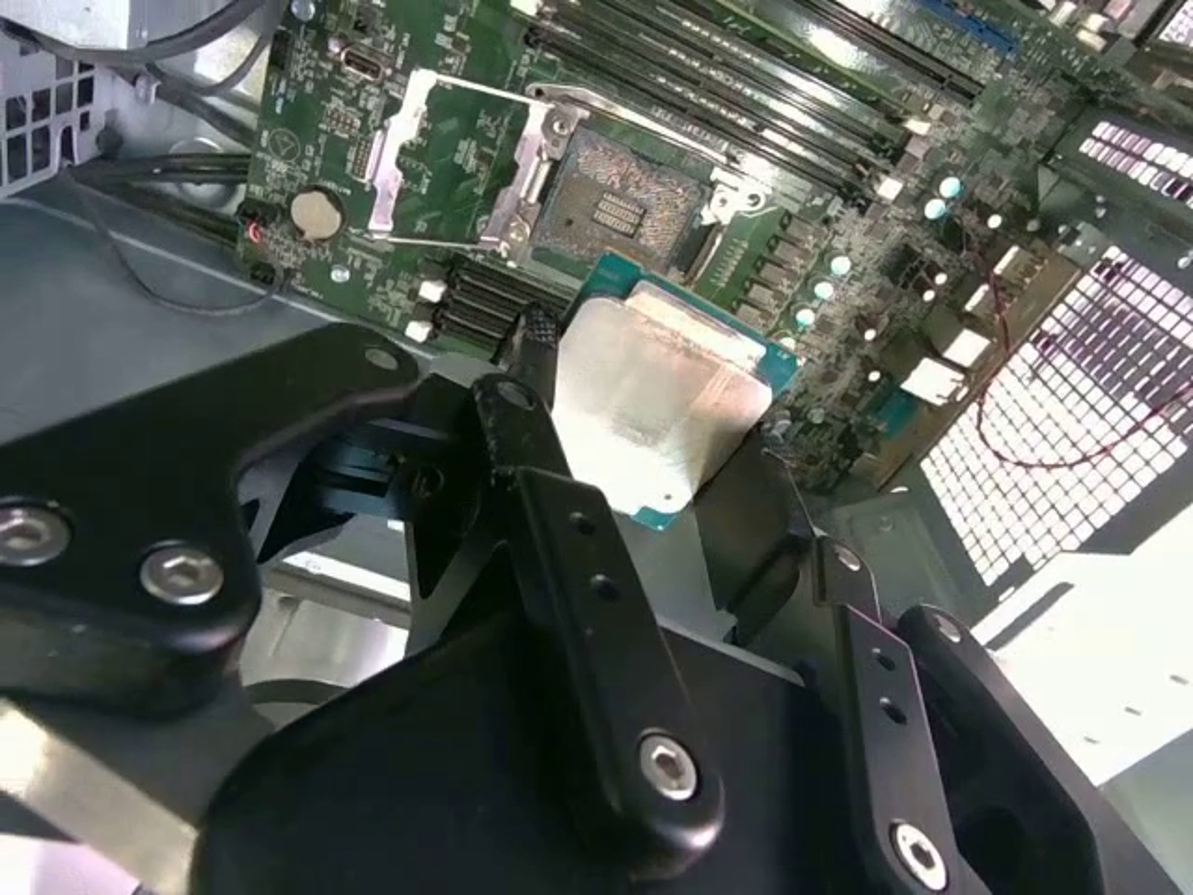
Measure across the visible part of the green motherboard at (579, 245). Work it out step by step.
True size ≈ 33.3 cm
Edge pixels: (241, 245), (1048, 245)
Apparent size = 1048 - 241 = 807 px
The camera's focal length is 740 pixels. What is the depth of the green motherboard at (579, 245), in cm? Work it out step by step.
Distance from the camera = focal length · true size / apparent size = 740 · 33.3 / 807 = 30.5 cm
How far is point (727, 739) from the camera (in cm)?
7.7
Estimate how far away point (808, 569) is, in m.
0.114
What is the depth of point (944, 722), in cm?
10.2
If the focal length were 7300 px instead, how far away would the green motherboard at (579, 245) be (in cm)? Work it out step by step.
Distance from the camera = focal length · true size / apparent size = 7300 · 33.3 / 807 = 301.2 cm
